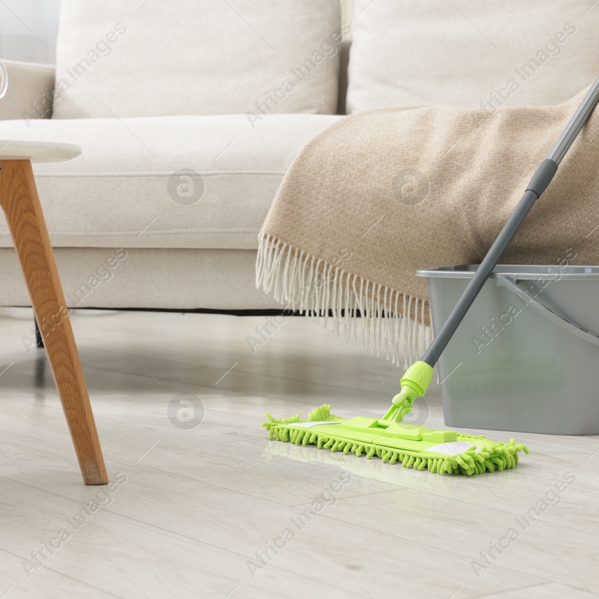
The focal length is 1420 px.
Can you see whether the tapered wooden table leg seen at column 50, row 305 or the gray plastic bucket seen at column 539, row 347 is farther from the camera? The gray plastic bucket
